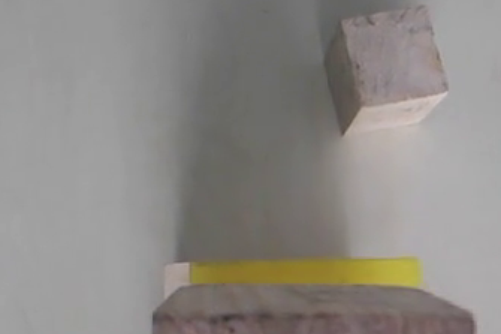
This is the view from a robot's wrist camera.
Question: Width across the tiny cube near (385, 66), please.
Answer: 5.1cm.

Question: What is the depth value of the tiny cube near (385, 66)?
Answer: 30.7cm.

